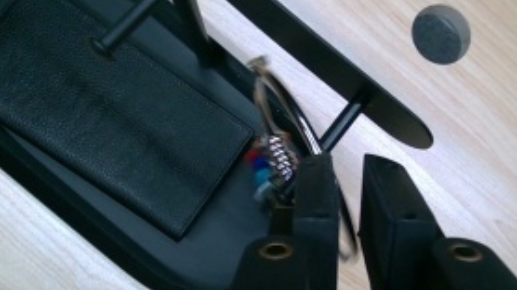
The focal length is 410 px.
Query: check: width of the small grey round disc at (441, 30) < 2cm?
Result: no
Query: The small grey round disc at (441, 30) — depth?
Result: about 330mm
